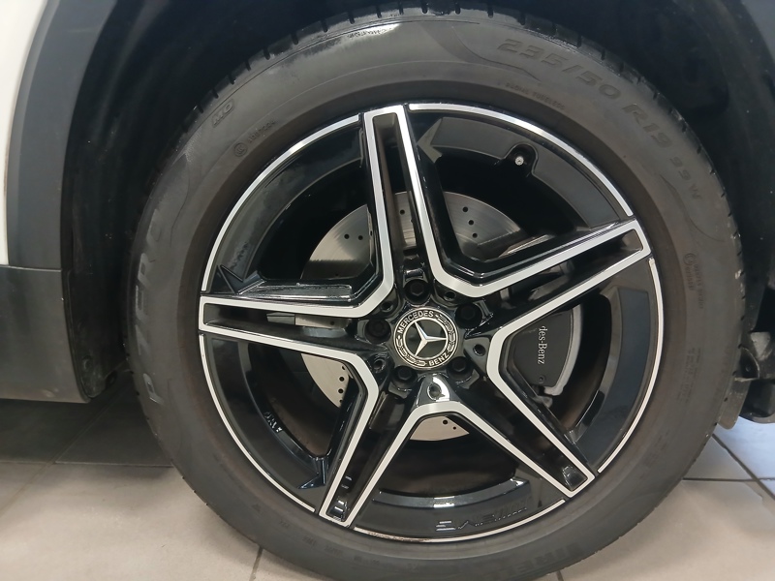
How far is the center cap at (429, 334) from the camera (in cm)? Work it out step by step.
Edge pixels: (393, 338), (458, 338)
Actual size ≈ 7.6 cm
Apparent size = 458 − 393 = 65 px
Focal length ≈ 580 px
Depth = focal length × actual size ÷ apparent size = 580 × 7.6 ÷ 65 = 67.8 cm
